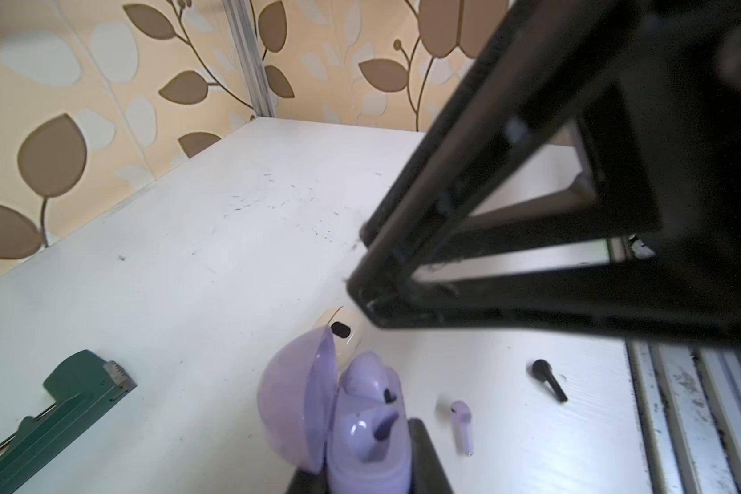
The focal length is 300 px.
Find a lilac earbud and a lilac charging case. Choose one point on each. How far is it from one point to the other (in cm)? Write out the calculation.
Lilac earbud: pixel (461, 414), depth ≈ 22.3 cm
Lilac charging case: pixel (378, 471), depth ≈ 6.3 cm
Difference in the image plane ≈ 9.2 cm
Depth difference = 22.3 - 6.3 = 16.0 cm
Total distance = sqrt(difference in the image plane^2 + depth difference^2) = sqrt(9.2^2 + 16.0^2) = 18.5 cm
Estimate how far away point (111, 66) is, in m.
0.468
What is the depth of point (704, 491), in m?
0.185
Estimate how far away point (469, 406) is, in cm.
23.0
